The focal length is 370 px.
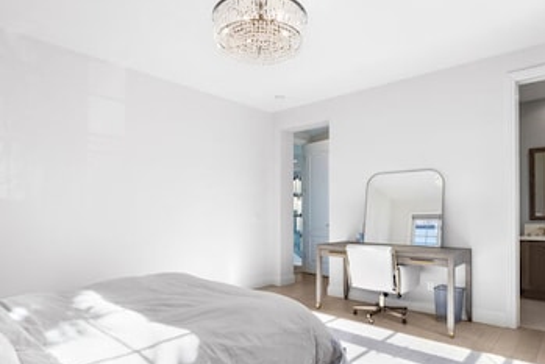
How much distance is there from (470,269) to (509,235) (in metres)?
0.50

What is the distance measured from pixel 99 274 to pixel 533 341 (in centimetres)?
399

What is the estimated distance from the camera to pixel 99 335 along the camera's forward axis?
4.91 feet

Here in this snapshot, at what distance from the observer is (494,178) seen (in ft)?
11.7

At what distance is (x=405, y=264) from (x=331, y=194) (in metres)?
1.45

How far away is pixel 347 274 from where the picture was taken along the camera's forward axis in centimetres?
467

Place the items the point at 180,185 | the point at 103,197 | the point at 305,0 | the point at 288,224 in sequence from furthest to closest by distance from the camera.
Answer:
the point at 288,224 > the point at 180,185 > the point at 103,197 > the point at 305,0

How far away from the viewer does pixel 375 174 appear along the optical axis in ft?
14.6

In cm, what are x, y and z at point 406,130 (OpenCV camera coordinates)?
(153, -56, 424)

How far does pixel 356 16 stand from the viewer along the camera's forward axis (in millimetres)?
2931

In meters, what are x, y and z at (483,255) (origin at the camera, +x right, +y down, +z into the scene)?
(2.10, 0.74, 3.62)

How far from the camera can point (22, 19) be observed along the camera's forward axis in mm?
2998

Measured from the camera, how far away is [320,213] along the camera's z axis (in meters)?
6.56

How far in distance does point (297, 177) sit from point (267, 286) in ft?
7.57

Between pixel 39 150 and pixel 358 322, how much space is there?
3.39 metres

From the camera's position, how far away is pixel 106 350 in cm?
134

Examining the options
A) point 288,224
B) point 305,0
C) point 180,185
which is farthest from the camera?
point 288,224

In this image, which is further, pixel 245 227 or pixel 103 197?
pixel 245 227

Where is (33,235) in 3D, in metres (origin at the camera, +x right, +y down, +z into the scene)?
(-2.08, 0.48, 3.21)

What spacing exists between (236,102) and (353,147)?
5.56ft

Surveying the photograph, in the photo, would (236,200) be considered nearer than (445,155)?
No

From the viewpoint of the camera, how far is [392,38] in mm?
3279

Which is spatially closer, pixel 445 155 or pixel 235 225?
pixel 445 155
